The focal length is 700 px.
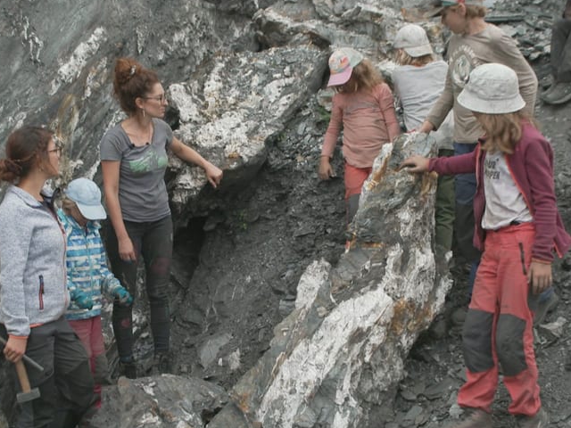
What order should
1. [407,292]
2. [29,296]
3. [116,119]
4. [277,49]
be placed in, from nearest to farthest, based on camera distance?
1. [29,296]
2. [407,292]
3. [116,119]
4. [277,49]

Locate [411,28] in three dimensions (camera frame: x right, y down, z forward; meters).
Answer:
(1.01, -1.49, 5.63)

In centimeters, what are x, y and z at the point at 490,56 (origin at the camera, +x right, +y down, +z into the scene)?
(140, -108, 480)

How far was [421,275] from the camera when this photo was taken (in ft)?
16.5

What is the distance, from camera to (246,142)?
21.5 ft

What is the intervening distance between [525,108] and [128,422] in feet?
10.4

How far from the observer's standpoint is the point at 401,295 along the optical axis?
16.0 ft

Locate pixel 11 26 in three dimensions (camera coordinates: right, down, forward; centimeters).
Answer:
(-216, -148, 546)

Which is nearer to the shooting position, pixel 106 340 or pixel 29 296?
pixel 29 296

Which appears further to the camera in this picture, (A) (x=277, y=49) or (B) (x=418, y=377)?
(A) (x=277, y=49)

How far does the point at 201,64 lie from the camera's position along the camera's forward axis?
7225 millimetres

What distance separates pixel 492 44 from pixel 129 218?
286 centimetres

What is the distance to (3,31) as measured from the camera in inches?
212

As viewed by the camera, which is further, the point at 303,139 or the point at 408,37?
the point at 303,139

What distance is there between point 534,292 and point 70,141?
150 inches

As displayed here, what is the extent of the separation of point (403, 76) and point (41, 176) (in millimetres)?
3012

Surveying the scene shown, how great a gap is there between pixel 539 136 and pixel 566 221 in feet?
6.39

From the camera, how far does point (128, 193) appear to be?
5156mm

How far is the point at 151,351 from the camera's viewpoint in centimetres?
621

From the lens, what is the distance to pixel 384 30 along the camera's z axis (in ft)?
25.1

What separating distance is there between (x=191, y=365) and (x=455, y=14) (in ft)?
11.6

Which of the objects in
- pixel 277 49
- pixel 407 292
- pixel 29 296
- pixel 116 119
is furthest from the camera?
pixel 277 49

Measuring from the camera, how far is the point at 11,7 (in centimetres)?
549
